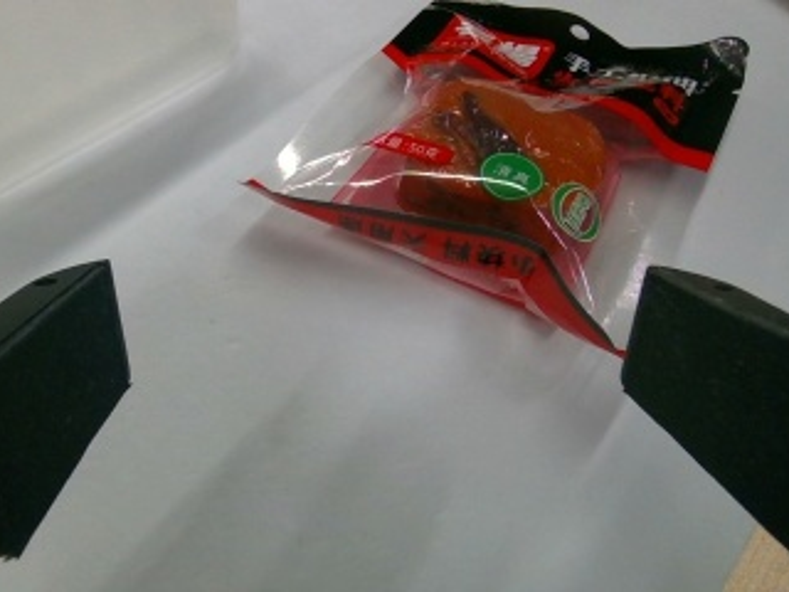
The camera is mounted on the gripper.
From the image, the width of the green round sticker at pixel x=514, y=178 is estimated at 1.7 centimetres.
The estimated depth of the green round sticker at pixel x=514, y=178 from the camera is 14.4 centimetres.
